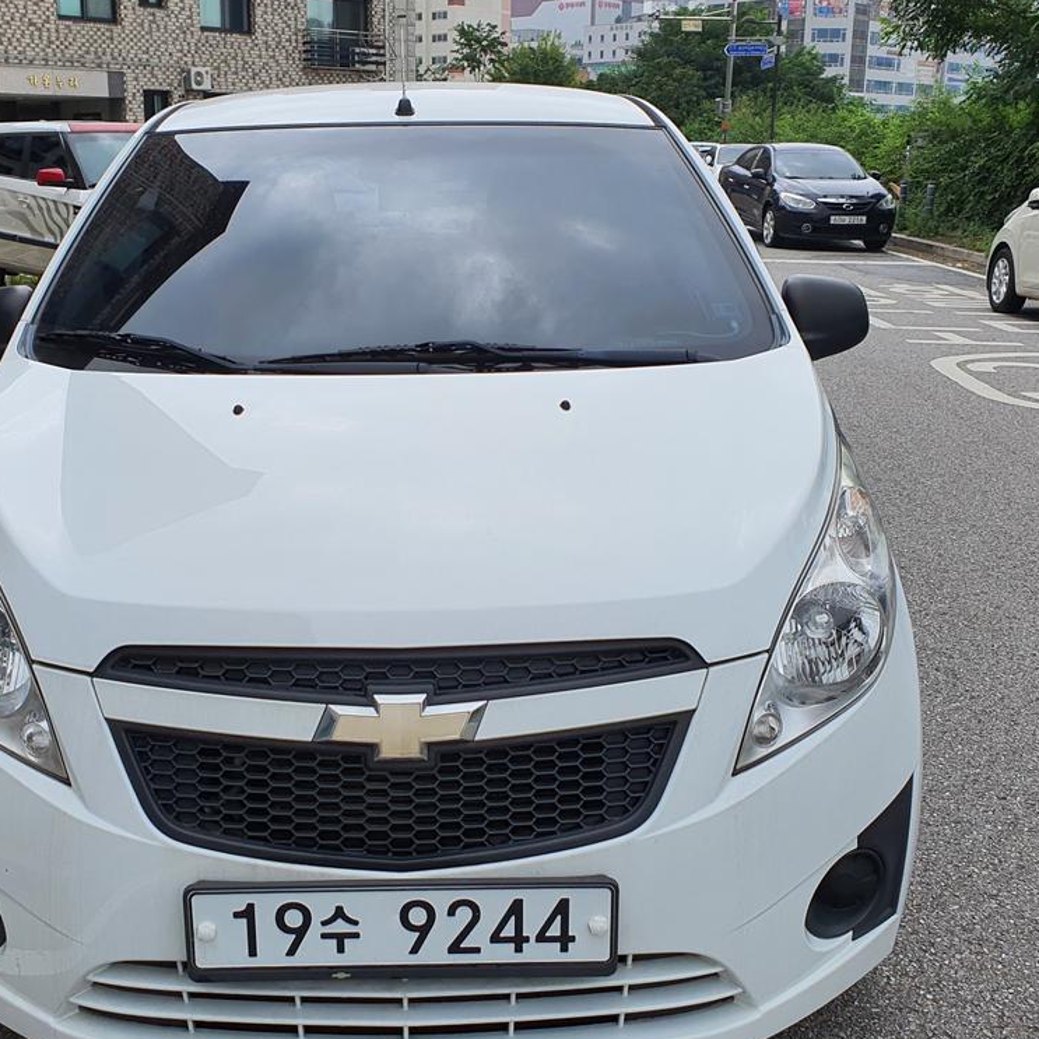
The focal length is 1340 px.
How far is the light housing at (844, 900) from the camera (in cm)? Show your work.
Edges: (853, 850), (853, 937)
Physical size: about 11.8 cm
Apparent size = 937 - 850 = 87 px
Depth = focal length * physical size / apparent size = 1340 * 11.8 / 87 = 181.7 cm
